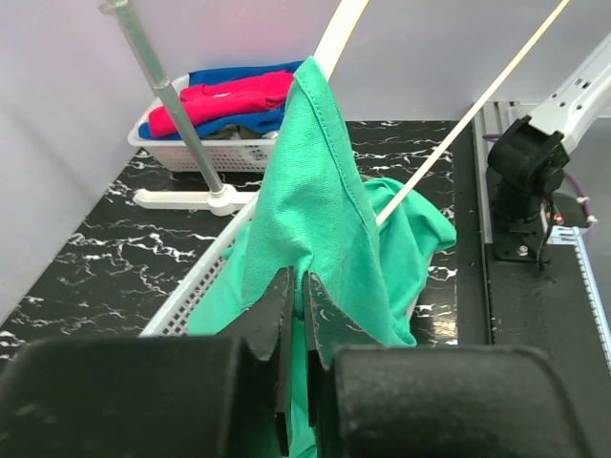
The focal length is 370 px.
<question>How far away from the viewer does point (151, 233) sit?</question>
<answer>It's 27.1in away.</answer>
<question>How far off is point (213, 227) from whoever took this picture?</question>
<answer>Looks like 26.4in.</answer>
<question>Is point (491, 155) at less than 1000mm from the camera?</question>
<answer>yes</answer>
